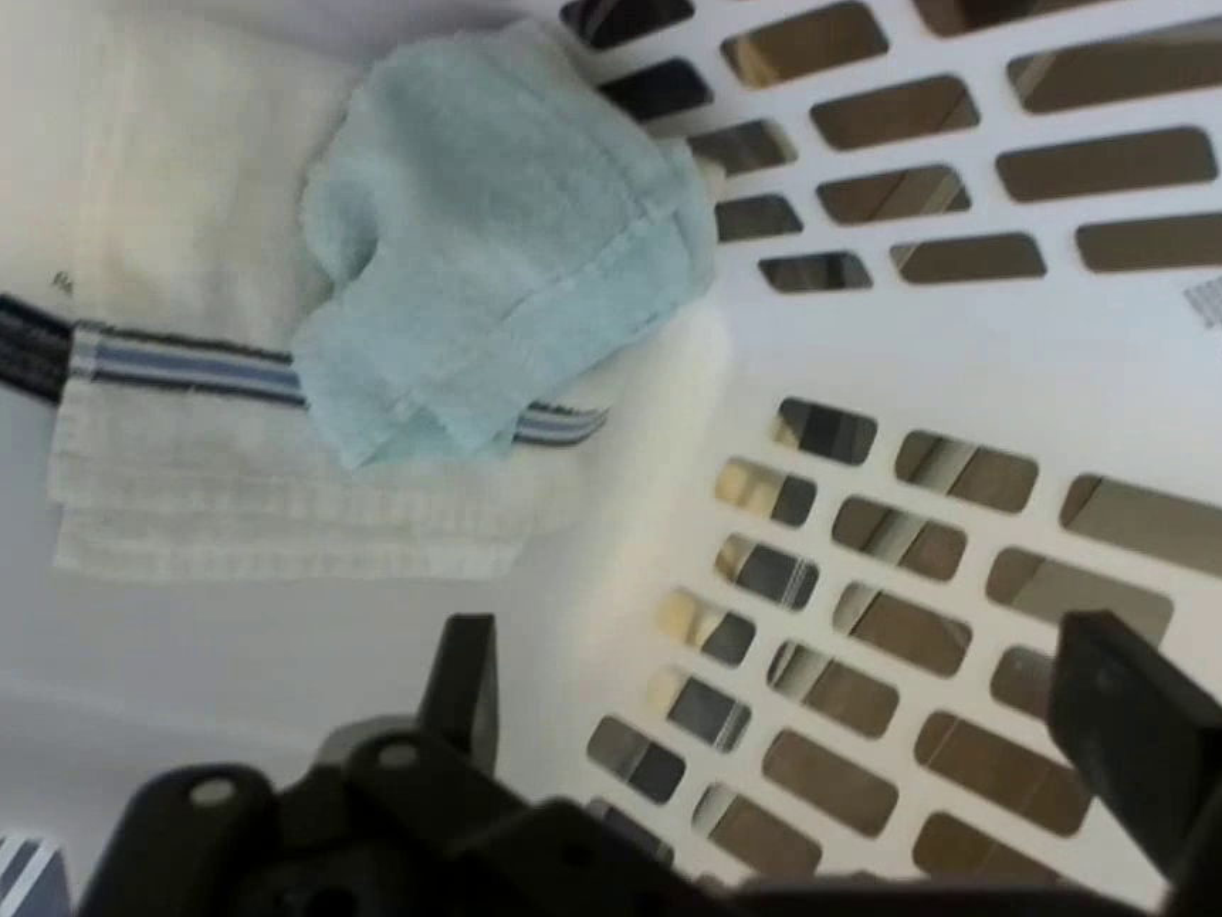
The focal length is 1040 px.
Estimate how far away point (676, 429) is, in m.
0.47
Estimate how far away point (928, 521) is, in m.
0.44
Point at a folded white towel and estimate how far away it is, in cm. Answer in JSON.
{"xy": [183, 453], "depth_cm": 34.5}
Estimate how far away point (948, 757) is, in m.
0.40
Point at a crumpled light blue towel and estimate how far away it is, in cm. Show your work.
Location: (510, 239)
Opposite edges: (294, 372), (623, 113)
Size in the image = sqrt((623 - 294)^2 + (372 - 113)^2) = 419 px
Physical size ≈ 13.7 cm
Depth = focal length * physical size / size in the image = 1040 * 13.7 / 419 = 34.0 cm
